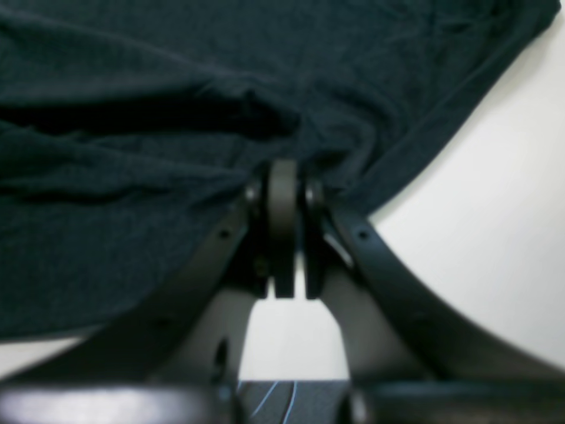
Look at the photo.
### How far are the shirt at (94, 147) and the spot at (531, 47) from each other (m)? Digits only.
0.292

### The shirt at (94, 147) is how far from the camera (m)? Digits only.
0.163

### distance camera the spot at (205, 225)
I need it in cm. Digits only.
16.0

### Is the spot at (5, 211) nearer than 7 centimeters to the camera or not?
no

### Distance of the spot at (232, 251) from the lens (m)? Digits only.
0.077

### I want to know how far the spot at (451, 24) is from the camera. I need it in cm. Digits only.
21.7

